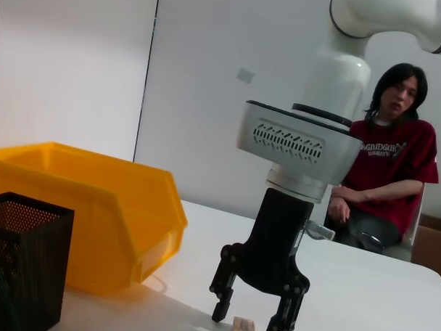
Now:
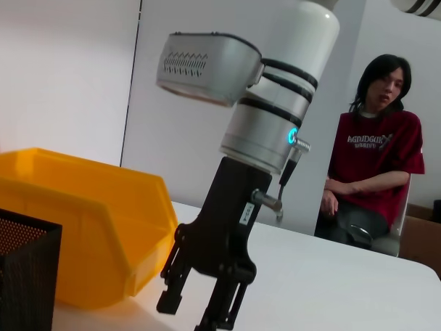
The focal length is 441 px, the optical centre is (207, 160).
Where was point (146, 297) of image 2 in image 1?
[152, 285]
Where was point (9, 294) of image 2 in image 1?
[23, 270]
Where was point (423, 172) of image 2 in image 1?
[437, 181]
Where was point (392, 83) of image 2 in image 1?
[404, 91]
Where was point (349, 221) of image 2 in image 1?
[360, 228]
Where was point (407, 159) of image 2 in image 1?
[421, 168]
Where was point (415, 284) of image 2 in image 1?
[418, 287]
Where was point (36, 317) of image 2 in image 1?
[47, 296]
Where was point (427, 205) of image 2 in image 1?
[440, 216]
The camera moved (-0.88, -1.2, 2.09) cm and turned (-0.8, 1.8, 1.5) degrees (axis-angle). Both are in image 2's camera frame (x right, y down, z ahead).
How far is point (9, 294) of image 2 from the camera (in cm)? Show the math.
Same point in image 1: (23, 270)
Lens distortion: small
Corrected for the turn = (23, 270) rotated by (0.8, -1.8, -1.5) degrees = (10, 270)
Parallax in y = 270 - 294 = -24 px
Pixels from centre = 270 - 160 = 110 px
Depth = (focal length * move down - pixels from centre * move ahead) / parallax = (441 * (-1.2) - 110 * 2.09) / (-24) = (-529.2 - 229.9) / (-24) = -759.1 / (-24) = 31.6 cm
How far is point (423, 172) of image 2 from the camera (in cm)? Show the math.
Same point in image 1: (437, 181)
Lens distortion: small
Corrected for the turn = (437, 181) rotated by (0.8, -1.8, -1.5) degrees = (420, 169)
Parallax in x = 420 - 423 = -3 px, too small to triangulate
Depth ≈ 221.5 cm
